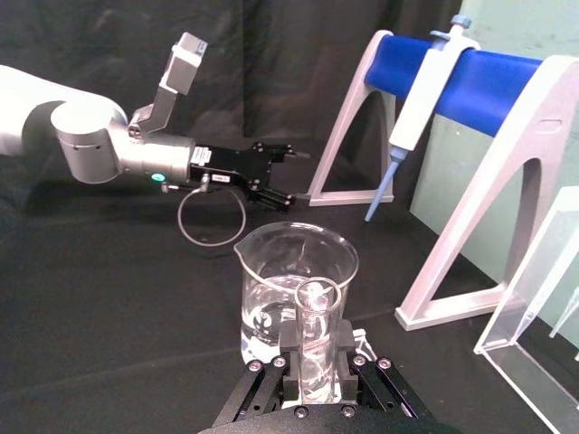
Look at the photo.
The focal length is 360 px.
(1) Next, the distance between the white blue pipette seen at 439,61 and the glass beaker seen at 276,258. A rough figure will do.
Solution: 254 millimetres
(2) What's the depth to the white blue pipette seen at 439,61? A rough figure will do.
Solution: 355 millimetres
